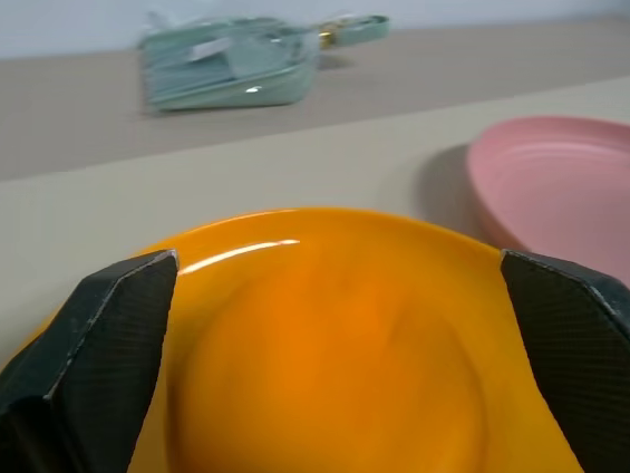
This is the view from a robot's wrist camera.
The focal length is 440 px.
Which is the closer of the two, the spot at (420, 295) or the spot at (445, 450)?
spot at (445, 450)
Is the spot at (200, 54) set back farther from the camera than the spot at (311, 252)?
Yes
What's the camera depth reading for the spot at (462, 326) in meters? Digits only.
0.156
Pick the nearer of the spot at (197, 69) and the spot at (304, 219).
spot at (304, 219)
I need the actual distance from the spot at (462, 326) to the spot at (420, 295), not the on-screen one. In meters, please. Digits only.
0.018
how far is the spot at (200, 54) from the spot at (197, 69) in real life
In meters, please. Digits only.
0.022
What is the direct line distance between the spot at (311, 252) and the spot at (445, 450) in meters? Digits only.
0.083
